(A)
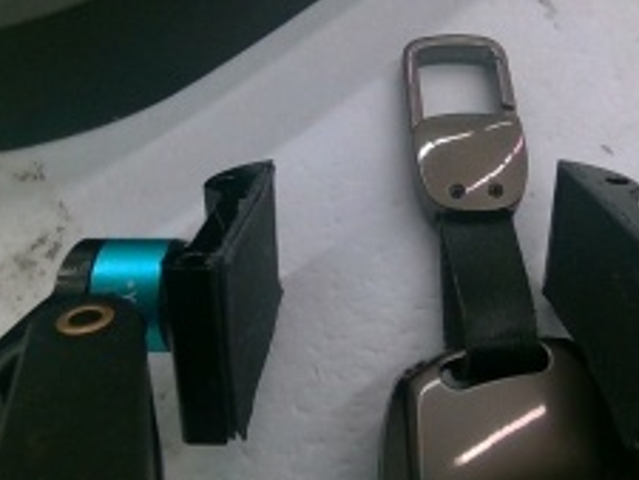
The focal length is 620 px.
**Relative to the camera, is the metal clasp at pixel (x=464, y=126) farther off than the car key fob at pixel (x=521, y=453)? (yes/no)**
Yes

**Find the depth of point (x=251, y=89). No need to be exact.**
13 centimetres

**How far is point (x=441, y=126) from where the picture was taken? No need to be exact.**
11 centimetres

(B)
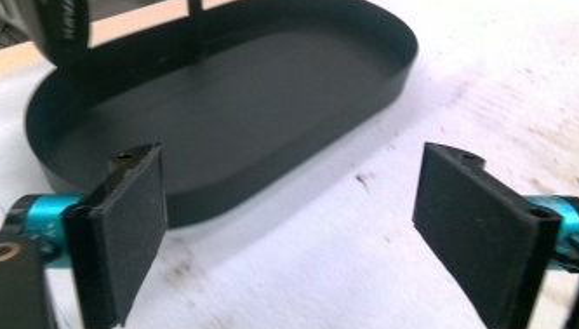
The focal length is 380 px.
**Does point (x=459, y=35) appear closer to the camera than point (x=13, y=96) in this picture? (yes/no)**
No

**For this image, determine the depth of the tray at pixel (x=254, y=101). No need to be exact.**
27 centimetres

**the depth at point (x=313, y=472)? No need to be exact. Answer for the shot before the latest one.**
10 centimetres

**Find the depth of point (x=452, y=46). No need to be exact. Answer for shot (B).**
37 centimetres

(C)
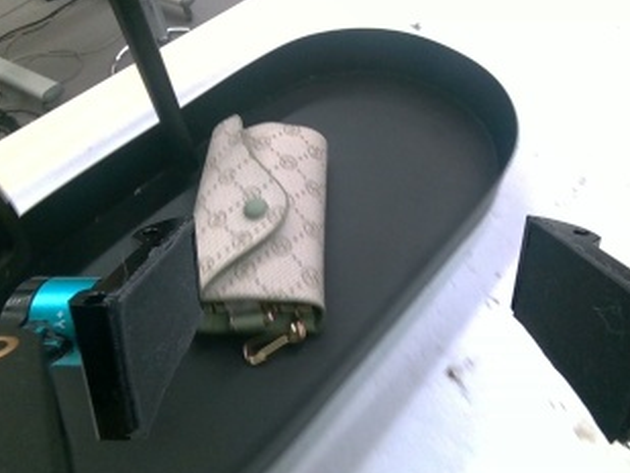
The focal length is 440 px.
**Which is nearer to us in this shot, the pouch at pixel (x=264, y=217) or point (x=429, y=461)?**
Point (x=429, y=461)

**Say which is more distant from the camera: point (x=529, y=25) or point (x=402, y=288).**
Point (x=529, y=25)

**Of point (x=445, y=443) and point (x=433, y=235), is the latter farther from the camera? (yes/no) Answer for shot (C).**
Yes

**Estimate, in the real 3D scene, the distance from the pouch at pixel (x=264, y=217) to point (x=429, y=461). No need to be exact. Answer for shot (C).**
11 centimetres

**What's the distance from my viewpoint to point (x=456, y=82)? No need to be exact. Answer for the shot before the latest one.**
33 centimetres

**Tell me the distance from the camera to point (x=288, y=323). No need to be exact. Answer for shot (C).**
18 centimetres

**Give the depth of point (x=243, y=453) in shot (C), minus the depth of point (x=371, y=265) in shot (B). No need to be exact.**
-3 centimetres

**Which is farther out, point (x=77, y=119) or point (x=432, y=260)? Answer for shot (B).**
Point (x=77, y=119)

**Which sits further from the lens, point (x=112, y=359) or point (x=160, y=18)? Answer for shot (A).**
Point (x=160, y=18)

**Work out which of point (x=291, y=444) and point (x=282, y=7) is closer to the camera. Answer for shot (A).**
Point (x=291, y=444)

